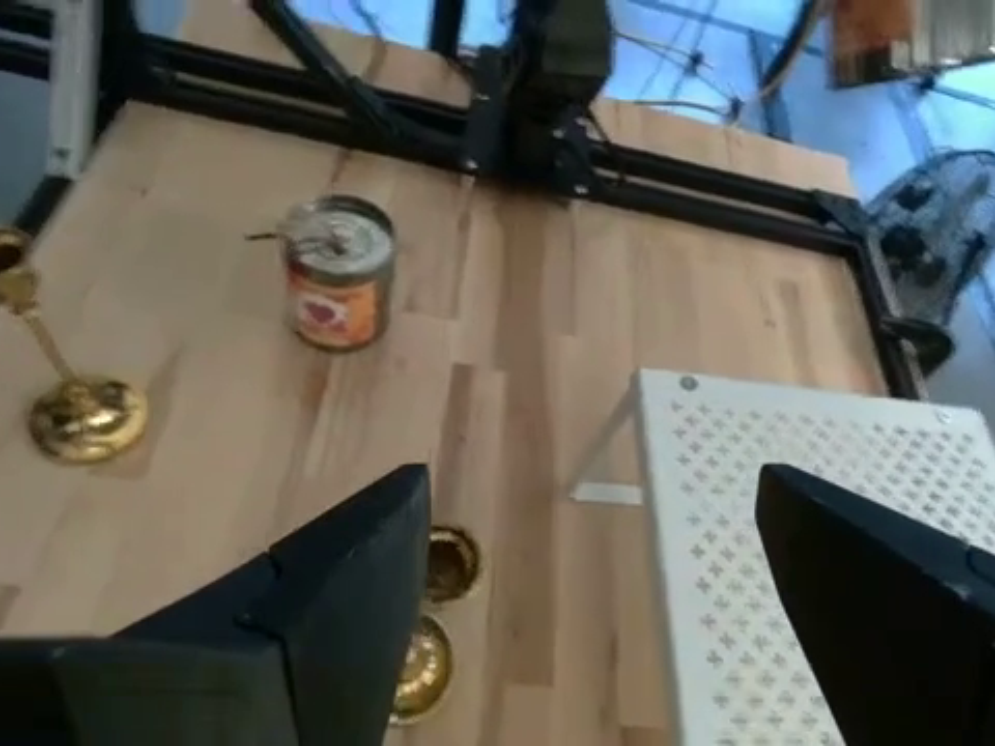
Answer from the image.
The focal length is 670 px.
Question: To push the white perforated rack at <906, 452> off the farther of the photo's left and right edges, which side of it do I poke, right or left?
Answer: Right.

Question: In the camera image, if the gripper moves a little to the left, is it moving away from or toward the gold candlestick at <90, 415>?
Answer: Toward.

